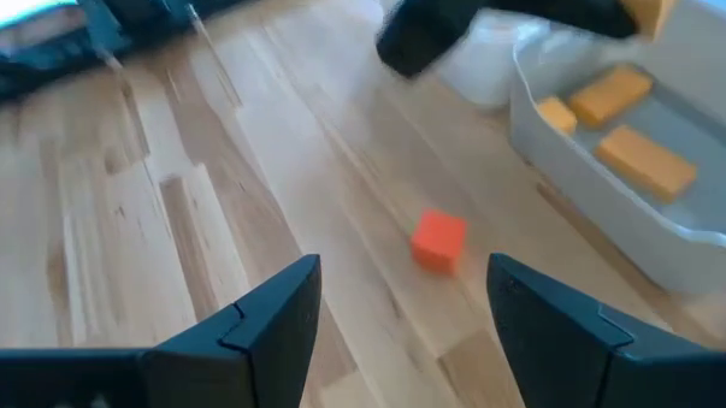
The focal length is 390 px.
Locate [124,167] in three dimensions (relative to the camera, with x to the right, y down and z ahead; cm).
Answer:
(-22.6, -3.4, 37.4)

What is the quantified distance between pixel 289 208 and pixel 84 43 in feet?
1.155

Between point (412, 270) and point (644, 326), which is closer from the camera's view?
point (644, 326)

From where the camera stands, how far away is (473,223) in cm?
28.9

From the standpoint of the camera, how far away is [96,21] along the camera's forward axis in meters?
0.472

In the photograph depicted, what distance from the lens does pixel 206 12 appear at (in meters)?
0.487

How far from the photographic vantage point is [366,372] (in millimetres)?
246

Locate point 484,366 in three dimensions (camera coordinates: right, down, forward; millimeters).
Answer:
(74, 99, 236)

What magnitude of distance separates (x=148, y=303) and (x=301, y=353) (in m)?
0.259

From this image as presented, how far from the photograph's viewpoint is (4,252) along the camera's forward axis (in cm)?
34.1

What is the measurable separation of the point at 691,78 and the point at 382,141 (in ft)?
0.794

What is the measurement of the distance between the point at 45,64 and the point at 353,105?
0.362 meters

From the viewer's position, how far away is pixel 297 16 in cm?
46.6

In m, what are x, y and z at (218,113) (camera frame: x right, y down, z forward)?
(-0.145, -0.091, 0.395)

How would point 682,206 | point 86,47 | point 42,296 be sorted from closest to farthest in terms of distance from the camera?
1. point 682,206
2. point 42,296
3. point 86,47

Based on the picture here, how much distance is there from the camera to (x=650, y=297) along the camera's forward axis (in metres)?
0.242

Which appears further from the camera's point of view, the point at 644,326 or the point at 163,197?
the point at 163,197

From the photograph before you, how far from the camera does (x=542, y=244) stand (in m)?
0.272

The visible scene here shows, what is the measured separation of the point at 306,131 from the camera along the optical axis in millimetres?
364

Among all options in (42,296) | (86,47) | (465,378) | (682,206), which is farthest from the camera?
(86,47)

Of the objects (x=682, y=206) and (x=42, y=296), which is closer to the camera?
(x=682, y=206)

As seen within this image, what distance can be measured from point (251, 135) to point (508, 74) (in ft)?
0.765

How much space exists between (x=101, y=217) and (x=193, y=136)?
0.107m
